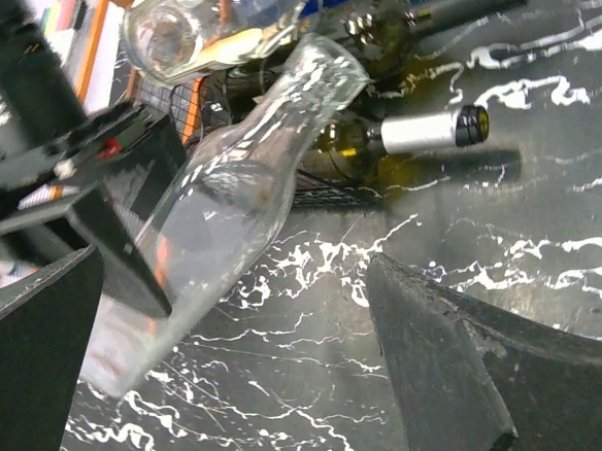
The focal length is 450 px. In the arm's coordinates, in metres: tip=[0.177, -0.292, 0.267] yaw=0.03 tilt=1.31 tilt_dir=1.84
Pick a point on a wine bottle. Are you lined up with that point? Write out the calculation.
Wine bottle: pixel (357, 139)
Spot straight below the gripper: (461, 319)
Error right in the picture ~ -0.038 m
Error up in the picture ~ 0.136 m
Picture right, in the arm's axes = (cos(yaw), sin(yaw)) = (cos(0.03), sin(0.03)) = (1.000, 0.030)
Picture up, in the arm's axes = (-sin(yaw), cos(yaw)) = (-0.030, 1.000)
Move = error right * picture right + error up * picture up = -0.038 * (1.000, 0.030) + 0.136 * (-0.030, 1.000) = (-0.042, 0.135) m
Target = tip + move = (0.177, -0.292) + (-0.042, 0.135) = (0.135, -0.157) m
Length of the move = sqrt((-0.042)**2 + 0.135**2) = 0.141 m
Lined up (within 0.02 m)? 0.141 >= 0.02, so no
